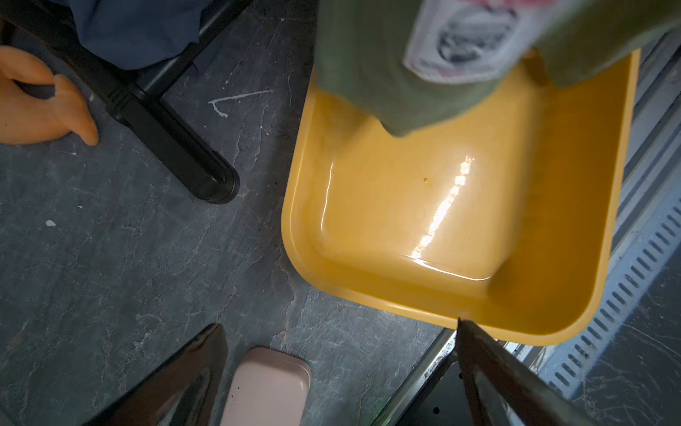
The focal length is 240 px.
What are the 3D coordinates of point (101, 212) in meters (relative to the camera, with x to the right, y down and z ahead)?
(-0.247, 0.009, 0.247)

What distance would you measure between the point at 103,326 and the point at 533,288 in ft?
1.37

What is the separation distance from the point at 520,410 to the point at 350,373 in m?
0.22

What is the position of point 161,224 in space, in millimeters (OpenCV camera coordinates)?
(-185, 20, 247)

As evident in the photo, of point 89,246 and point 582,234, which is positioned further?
point 89,246

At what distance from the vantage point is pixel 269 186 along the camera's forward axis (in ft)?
0.82

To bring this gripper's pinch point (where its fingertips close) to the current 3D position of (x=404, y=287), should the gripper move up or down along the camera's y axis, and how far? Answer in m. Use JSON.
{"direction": "down", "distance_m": 0.020}

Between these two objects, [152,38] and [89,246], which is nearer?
[152,38]

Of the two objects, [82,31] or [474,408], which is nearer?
[474,408]

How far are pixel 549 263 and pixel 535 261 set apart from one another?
0.043 feet

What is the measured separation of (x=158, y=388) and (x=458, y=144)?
277 mm

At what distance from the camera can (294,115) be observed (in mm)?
256

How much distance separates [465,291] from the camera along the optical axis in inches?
9.32

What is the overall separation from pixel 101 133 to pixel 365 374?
0.36m

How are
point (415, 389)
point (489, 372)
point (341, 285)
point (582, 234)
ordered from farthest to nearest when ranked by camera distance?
point (415, 389), point (582, 234), point (341, 285), point (489, 372)

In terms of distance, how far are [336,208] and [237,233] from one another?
0.346 ft

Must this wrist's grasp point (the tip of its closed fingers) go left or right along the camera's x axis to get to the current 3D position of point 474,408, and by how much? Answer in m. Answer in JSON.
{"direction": "right", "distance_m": 0.045}

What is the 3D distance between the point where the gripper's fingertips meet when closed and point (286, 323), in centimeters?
16.9

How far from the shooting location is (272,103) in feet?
0.84

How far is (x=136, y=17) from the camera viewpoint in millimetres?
212

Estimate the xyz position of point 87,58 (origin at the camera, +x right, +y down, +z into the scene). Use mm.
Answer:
(-229, -123, 215)

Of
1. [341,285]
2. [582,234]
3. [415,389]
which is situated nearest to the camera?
[341,285]

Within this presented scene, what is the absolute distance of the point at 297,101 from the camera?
25.7cm

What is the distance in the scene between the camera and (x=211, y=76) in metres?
0.26

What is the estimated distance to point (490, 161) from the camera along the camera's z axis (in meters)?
0.25

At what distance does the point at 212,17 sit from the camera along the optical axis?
9.00 inches

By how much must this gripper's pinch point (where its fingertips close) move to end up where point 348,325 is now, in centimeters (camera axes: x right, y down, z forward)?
(0.9, 6.5, 14.7)
